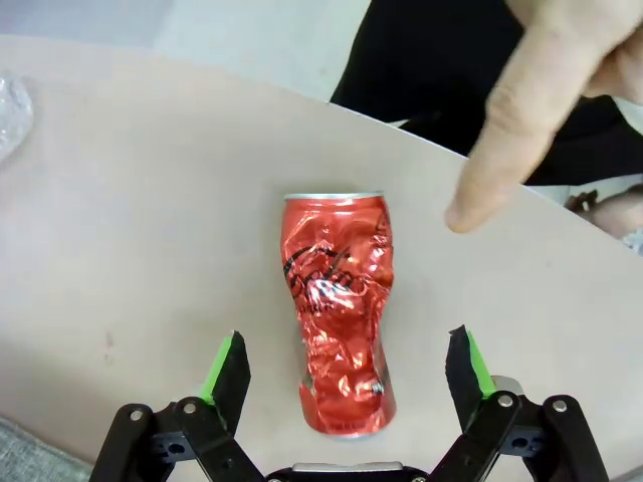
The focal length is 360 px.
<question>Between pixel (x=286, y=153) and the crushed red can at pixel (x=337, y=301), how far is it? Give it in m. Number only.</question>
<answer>0.089</answer>
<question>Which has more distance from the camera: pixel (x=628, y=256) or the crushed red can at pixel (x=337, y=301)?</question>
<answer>pixel (x=628, y=256)</answer>
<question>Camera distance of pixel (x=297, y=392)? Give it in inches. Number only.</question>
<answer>8.2</answer>
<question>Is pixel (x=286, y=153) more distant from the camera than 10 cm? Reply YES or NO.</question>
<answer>YES</answer>
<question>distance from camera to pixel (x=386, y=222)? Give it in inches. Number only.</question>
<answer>6.8</answer>
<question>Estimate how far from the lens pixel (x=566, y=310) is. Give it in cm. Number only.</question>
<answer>24.9</answer>
